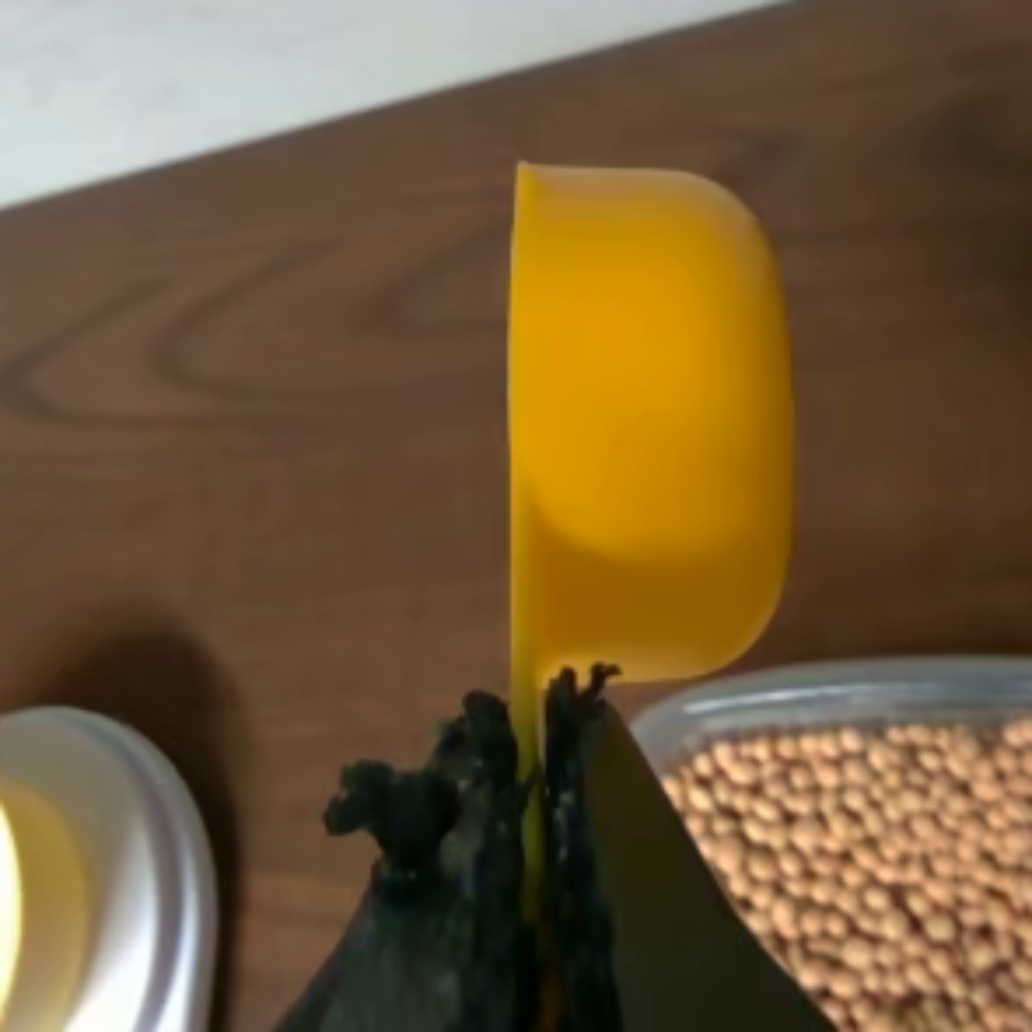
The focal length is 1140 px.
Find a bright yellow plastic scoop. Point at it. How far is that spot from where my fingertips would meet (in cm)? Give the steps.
Where the fingertips would meet: at (497, 813), depth ~ 9.5 cm
Bright yellow plastic scoop: at (645, 292), depth ~ 10.3 cm
Forward = object depth - fingertip depth = 10.3 - 9.5 = 0.8 cm
Right of the fingertips ~ 1.3 cm
Down from the fingertips ~ -4.4 cm
Straight-line distance = sqrt(forward**2 + right**2 + down**2) = sqrt(0.8**2 + 1.3**2 + (-4.4)**2) = 4.7 cm
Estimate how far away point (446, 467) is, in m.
0.43
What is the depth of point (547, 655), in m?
0.10
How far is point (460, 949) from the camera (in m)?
0.06
